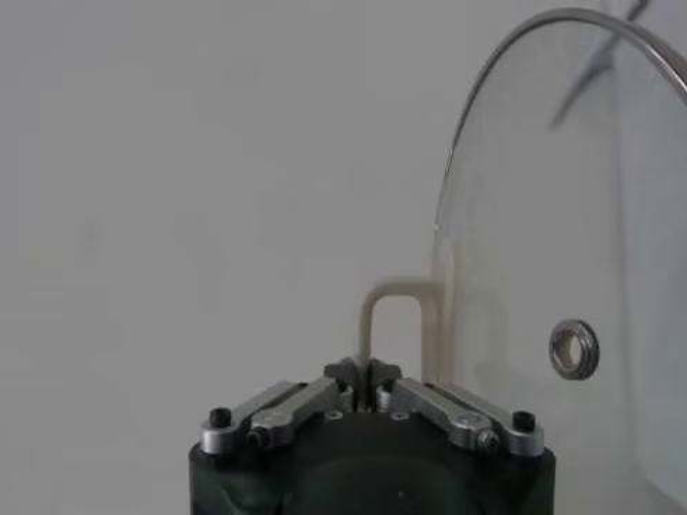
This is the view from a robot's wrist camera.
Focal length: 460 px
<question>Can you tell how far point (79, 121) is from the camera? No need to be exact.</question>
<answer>21 inches</answer>
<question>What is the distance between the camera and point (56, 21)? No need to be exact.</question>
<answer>21 inches</answer>
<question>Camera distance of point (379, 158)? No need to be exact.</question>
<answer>21 inches</answer>
